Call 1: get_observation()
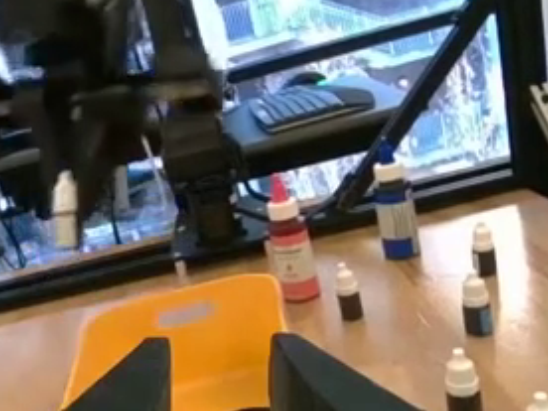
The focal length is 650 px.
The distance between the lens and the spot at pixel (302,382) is 8.9 cm.
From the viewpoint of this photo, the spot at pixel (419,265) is 71.3 cm away.
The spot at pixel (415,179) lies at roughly 94.9 cm from the camera.
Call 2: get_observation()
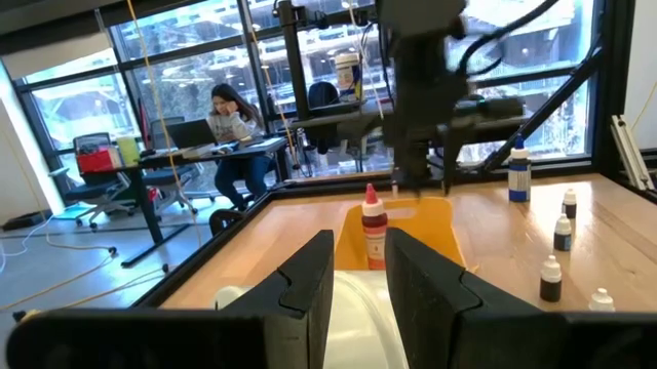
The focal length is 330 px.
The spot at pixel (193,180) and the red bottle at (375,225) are 343.0 cm apart.
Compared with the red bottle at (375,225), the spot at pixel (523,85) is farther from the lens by 249.5 cm.
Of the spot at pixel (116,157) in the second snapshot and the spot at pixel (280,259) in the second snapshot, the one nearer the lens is the spot at pixel (280,259) in the second snapshot.
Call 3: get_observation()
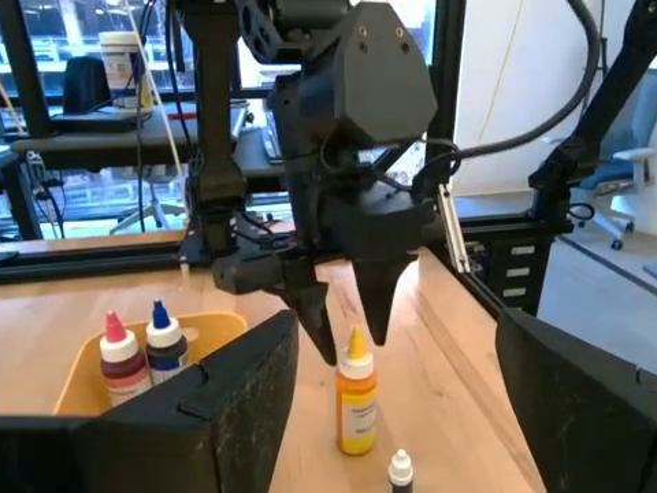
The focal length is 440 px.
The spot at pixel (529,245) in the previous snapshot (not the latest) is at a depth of 50.6 cm.
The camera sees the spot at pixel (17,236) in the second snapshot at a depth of 363.1 cm.
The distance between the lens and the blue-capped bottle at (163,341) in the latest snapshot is 38.0 cm.
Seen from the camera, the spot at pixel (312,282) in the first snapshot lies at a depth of 67.7 cm.
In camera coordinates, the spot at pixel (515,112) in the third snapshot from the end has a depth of 85.3 cm.
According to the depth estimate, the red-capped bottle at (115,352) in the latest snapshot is 35.7 cm from the camera.
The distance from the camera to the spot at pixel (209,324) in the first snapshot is 50.7 cm.
